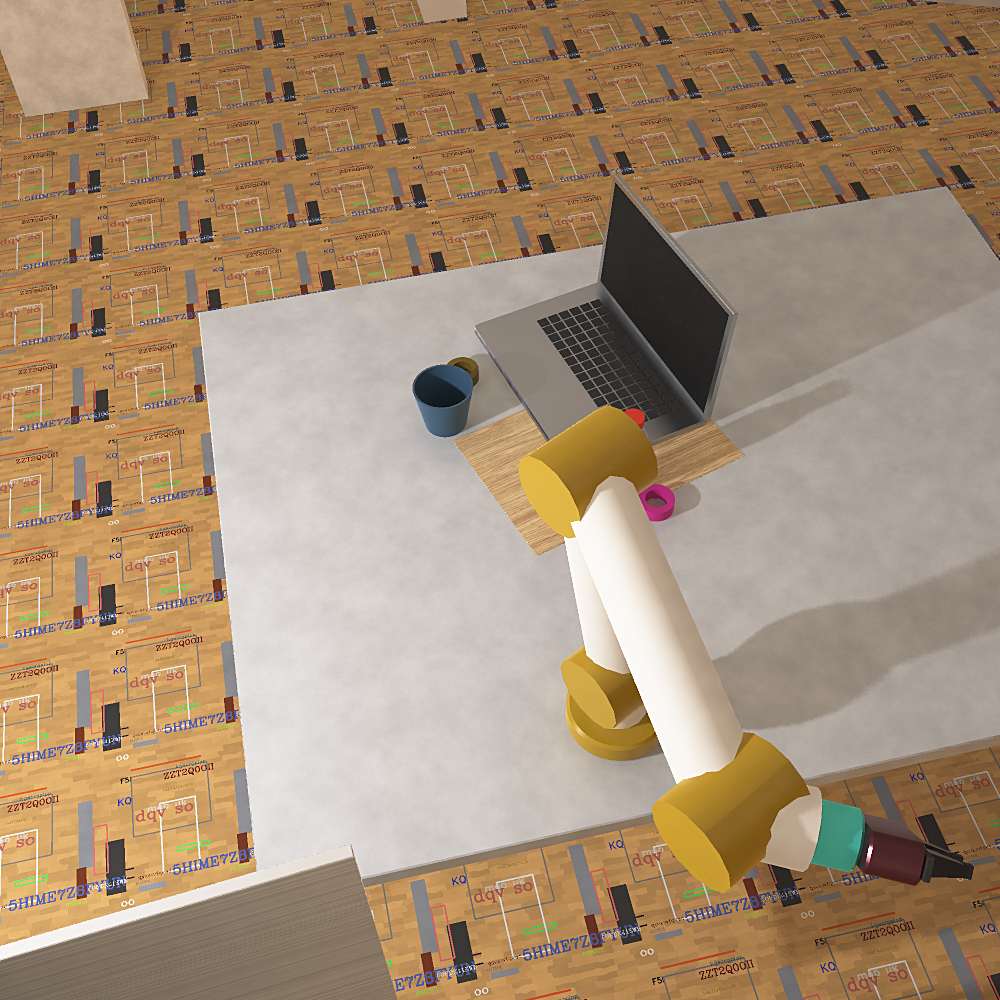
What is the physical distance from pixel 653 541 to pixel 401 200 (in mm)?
2165

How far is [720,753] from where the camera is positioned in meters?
1.10

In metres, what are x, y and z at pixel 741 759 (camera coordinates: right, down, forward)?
(0.211, 0.227, 1.093)

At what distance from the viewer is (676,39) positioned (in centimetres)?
359.2

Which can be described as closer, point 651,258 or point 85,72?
point 651,258

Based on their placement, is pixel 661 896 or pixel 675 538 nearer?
pixel 675 538

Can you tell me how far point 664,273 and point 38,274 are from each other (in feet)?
6.03

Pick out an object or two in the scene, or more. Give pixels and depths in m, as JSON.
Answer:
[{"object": "cup", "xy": [443, 393], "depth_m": 1.873}]

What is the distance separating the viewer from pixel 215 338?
2.00m

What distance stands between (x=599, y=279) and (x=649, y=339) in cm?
16.3

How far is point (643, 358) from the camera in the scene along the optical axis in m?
1.93

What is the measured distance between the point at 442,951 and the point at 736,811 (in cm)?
109.2

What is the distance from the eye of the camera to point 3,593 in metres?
2.46

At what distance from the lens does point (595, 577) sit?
47.59 inches

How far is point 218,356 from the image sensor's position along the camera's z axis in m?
1.97

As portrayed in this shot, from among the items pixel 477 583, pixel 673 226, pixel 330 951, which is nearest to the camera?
pixel 330 951

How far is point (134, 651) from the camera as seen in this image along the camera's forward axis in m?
2.37

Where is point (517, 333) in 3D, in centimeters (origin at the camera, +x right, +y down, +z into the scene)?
(2.8, -26.2, 196.7)
